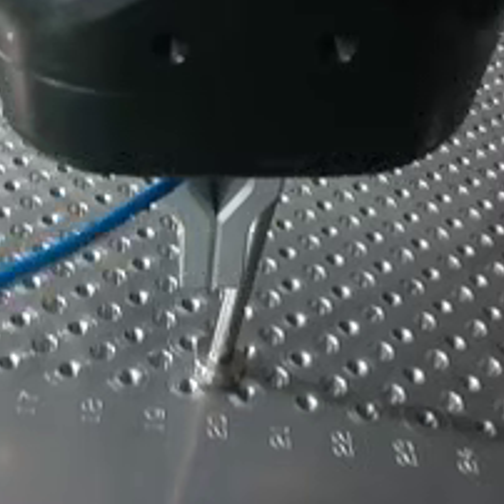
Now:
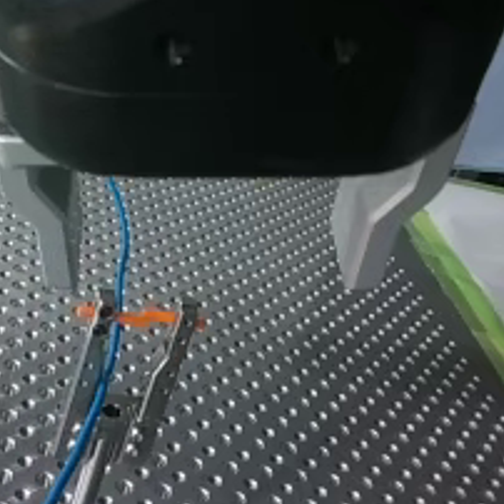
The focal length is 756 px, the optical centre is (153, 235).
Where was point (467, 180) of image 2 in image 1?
out of view
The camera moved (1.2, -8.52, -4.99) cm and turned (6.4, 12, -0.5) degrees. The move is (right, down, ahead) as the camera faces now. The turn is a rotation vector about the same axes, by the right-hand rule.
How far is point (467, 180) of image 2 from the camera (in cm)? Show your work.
In image 1: out of view, so can't triangulate
Depth ≈ 94.4 cm
